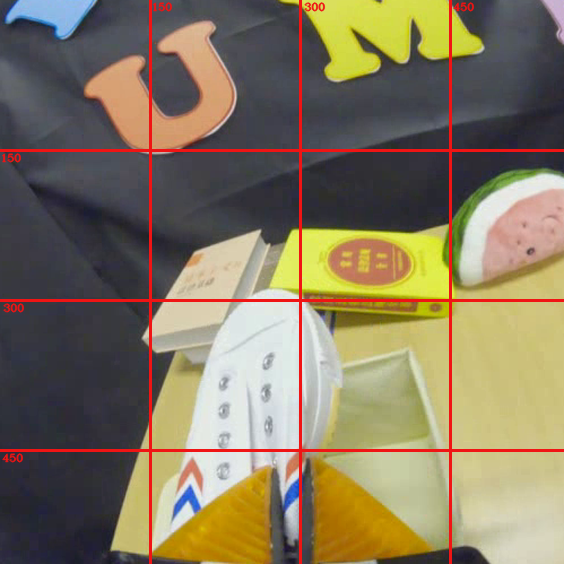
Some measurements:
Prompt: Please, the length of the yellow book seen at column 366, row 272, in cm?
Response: 26.0

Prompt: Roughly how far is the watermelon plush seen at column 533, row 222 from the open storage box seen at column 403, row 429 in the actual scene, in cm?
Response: 38.7

